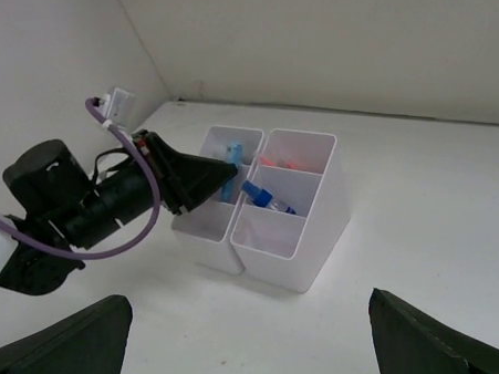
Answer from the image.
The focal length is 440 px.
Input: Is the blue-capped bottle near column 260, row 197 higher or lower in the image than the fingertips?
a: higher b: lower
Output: a: higher
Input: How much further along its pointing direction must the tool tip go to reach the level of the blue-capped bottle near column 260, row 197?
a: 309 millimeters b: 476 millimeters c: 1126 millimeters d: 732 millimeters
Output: a: 309 millimeters
